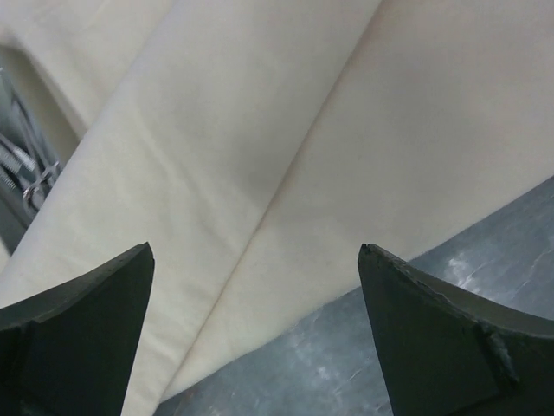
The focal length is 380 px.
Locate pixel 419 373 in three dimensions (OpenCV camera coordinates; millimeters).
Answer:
(36, 42, 96)

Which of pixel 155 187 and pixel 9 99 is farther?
pixel 9 99

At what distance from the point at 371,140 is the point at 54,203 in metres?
0.18

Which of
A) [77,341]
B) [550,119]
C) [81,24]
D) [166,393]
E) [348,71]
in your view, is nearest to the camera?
[77,341]

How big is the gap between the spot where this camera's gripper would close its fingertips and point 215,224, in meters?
0.06

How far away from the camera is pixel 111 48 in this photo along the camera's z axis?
0.833 feet

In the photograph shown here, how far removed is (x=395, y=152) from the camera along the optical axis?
0.20 meters

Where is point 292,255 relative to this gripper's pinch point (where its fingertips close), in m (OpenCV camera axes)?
(0.017, 0.009, 0.063)

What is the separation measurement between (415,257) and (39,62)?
0.29 m

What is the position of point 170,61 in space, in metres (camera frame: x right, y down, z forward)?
(-0.055, -0.076, 0.192)

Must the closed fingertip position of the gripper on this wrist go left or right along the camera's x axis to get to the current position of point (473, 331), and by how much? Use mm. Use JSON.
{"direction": "right", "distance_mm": 46}

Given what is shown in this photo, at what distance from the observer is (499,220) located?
190 mm

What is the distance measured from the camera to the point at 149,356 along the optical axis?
0.22 meters

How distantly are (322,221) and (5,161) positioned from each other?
0.853 feet

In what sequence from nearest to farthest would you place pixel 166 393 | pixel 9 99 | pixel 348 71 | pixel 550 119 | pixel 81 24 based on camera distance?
pixel 550 119, pixel 348 71, pixel 166 393, pixel 81 24, pixel 9 99

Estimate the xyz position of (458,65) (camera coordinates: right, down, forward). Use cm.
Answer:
(9.0, -7.0, 18.9)

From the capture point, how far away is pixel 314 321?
0.738 feet

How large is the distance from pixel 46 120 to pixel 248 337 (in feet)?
0.69

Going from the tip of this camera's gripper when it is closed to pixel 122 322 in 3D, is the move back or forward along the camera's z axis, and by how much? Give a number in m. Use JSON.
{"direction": "back", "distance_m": 0.037}

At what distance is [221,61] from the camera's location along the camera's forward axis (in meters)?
0.19

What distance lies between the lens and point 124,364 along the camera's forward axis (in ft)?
0.38

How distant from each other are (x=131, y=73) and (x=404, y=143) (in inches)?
5.88

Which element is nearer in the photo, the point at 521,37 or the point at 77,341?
the point at 77,341

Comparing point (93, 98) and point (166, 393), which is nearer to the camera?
point (166, 393)

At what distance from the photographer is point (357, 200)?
210mm

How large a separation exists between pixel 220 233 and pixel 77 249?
0.276 feet

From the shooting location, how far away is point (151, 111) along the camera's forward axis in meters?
0.20
